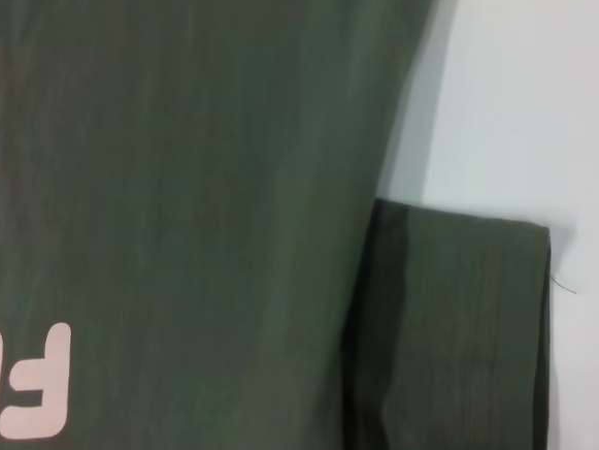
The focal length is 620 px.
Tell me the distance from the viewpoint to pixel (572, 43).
around 22.6 centimetres
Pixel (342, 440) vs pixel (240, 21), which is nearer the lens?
pixel (342, 440)
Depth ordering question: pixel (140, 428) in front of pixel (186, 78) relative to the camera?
yes
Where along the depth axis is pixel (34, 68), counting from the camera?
around 32.3 centimetres
